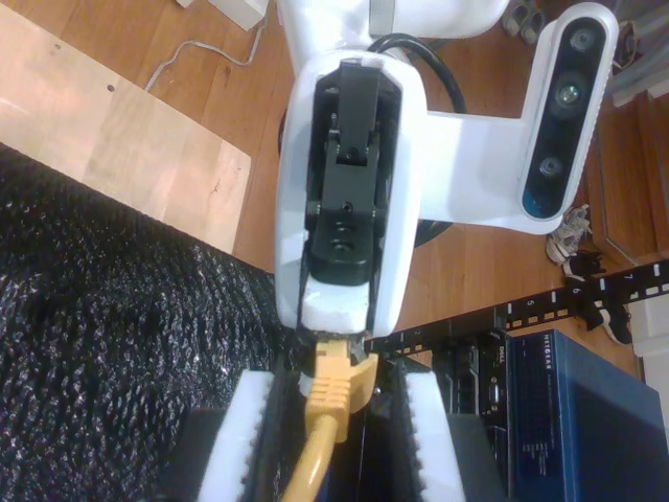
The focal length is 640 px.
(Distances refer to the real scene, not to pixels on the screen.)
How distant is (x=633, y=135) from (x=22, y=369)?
3812 millimetres

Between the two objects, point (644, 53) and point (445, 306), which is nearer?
point (445, 306)

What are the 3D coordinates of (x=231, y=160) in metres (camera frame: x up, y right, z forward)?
(0.106, -0.132, 0.763)

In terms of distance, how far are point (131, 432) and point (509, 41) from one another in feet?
10.957

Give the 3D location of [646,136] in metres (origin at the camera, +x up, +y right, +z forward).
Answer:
(0.627, 1.695, 3.576)

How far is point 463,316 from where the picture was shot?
0.608 m

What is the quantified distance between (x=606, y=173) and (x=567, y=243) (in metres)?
0.503

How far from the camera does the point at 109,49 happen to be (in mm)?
1588

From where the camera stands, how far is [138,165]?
0.669m

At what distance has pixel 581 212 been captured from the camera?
3149mm

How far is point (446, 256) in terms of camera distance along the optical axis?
2.339 m

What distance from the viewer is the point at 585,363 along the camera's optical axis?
572mm

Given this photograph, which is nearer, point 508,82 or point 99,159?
point 99,159

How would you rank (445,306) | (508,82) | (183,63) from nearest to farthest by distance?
1. (183,63)
2. (445,306)
3. (508,82)

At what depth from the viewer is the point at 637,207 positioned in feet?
11.160

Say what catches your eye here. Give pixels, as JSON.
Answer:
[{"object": "cable", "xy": [331, 388]}]

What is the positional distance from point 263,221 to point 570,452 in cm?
135.4

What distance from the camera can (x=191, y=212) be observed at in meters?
0.695
